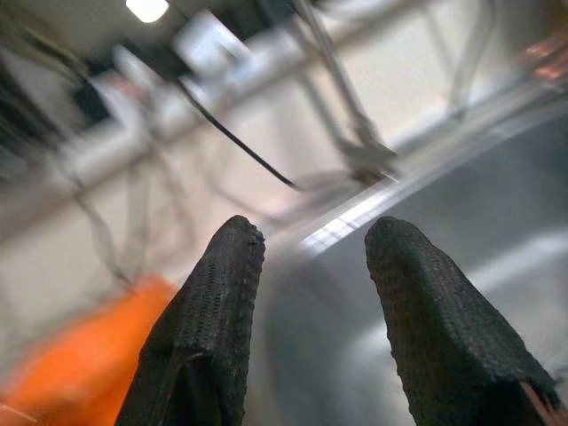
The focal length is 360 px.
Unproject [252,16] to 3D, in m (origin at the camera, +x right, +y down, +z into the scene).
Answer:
(-0.043, -0.253, 0.451)

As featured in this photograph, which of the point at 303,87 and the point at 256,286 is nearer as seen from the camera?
the point at 256,286

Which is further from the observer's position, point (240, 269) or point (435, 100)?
point (435, 100)

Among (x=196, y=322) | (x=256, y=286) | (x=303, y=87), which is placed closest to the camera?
(x=196, y=322)

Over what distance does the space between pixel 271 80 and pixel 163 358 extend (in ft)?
1.592

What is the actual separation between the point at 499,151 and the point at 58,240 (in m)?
0.603

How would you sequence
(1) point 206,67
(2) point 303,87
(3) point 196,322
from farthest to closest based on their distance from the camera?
(2) point 303,87, (1) point 206,67, (3) point 196,322

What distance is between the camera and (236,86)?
47.1 centimetres

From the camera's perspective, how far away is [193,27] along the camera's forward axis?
1.434 ft

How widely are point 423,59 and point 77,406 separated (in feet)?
1.959

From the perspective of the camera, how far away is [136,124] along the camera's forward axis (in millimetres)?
472

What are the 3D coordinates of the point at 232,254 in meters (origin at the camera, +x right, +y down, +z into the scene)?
(-0.012, 0.009, 0.081)

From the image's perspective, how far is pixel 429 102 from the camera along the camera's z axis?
550 millimetres

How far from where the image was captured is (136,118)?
1.547 ft

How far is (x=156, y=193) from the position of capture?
1.636 ft

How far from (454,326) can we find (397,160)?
0.489m

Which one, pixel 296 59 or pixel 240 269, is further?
pixel 296 59

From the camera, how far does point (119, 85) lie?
0.474 m

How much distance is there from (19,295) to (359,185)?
506mm

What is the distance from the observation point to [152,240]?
51.4 cm

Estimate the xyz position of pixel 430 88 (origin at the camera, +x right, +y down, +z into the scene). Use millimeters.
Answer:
(224, -195, 546)

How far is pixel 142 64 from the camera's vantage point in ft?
1.498

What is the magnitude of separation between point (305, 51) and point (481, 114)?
0.896 ft
